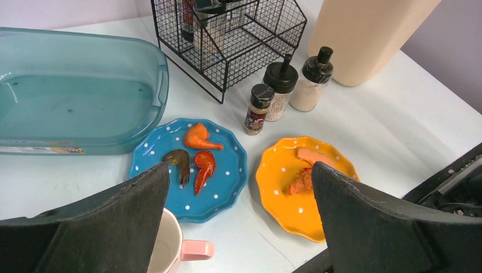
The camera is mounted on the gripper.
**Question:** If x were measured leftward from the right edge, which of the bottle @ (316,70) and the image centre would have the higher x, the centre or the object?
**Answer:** the centre

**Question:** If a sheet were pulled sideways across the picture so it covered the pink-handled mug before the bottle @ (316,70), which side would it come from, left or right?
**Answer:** left

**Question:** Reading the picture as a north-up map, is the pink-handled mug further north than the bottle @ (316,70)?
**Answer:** no

